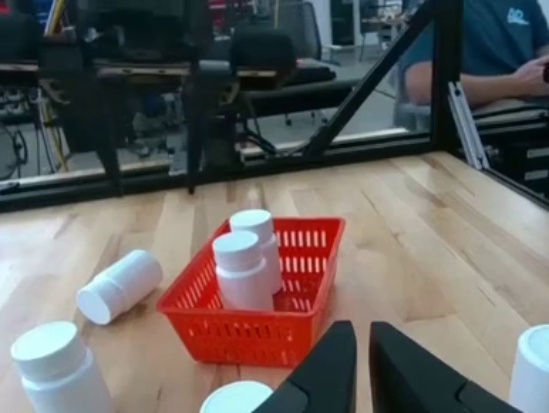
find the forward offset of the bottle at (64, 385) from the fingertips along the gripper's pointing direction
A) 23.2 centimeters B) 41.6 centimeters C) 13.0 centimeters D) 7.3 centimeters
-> C
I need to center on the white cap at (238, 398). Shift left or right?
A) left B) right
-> A
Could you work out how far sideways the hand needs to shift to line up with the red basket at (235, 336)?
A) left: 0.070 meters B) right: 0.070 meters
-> A
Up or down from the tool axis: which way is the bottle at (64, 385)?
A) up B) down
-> B
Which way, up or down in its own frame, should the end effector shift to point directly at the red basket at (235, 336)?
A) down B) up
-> A
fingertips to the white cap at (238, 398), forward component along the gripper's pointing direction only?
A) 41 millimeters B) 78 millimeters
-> B
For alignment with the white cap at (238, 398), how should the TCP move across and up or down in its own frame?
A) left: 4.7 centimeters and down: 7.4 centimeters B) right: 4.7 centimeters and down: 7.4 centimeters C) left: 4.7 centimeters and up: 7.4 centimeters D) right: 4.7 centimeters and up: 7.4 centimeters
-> A
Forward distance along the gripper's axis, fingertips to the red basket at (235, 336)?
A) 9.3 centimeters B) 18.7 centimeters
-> B
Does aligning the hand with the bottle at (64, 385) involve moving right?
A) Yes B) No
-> B
